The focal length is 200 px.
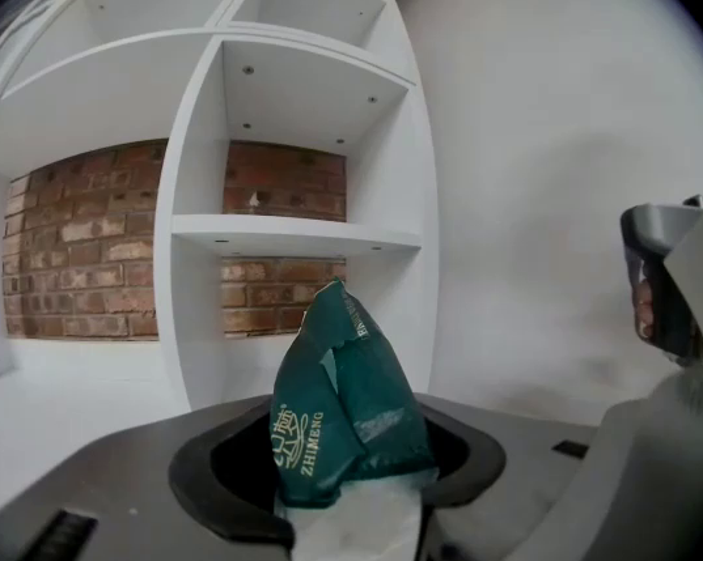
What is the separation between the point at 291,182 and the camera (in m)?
0.475

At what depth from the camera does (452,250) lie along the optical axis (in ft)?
1.939

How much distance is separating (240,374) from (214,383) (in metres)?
0.122

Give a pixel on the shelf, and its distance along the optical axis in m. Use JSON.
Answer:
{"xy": [300, 236], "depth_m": 0.179}

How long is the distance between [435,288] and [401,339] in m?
0.092

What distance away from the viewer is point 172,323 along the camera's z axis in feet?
0.406

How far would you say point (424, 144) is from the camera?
0.807 feet

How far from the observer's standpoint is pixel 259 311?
17.98 inches

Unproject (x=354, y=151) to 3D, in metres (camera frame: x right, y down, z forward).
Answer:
(0.008, -0.289, 0.400)

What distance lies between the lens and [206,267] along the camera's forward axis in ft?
0.764

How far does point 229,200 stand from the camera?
413mm

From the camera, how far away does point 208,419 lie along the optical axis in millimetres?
60

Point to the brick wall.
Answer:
(79, 247)

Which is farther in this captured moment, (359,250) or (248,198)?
(248,198)

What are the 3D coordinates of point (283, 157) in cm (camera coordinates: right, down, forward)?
(-17.5, -32.7, 46.1)

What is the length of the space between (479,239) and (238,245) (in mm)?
582

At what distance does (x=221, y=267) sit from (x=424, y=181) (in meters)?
0.447

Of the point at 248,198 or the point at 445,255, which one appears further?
the point at 445,255

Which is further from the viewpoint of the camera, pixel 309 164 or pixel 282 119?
pixel 309 164
